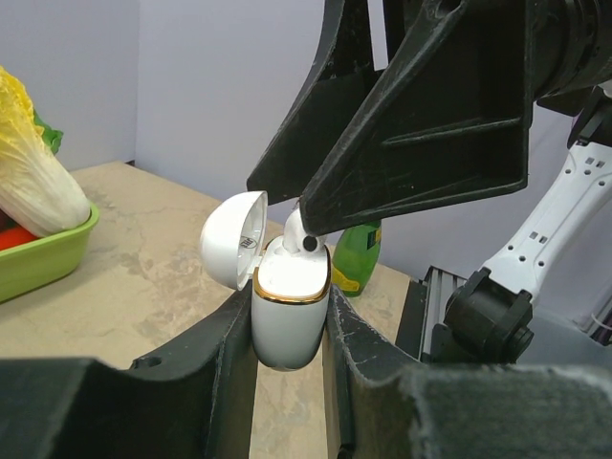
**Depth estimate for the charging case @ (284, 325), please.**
Approximately 10.0cm

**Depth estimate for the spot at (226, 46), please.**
Approximately 73.1cm

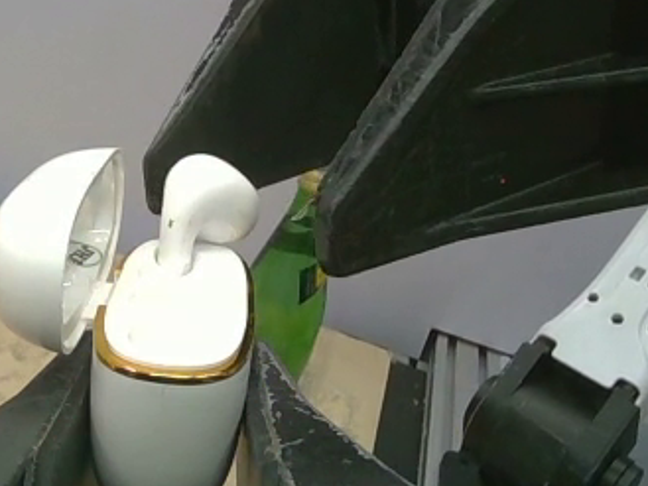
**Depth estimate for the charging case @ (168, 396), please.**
Approximately 9.8cm

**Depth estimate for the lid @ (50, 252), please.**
Approximately 10.4cm

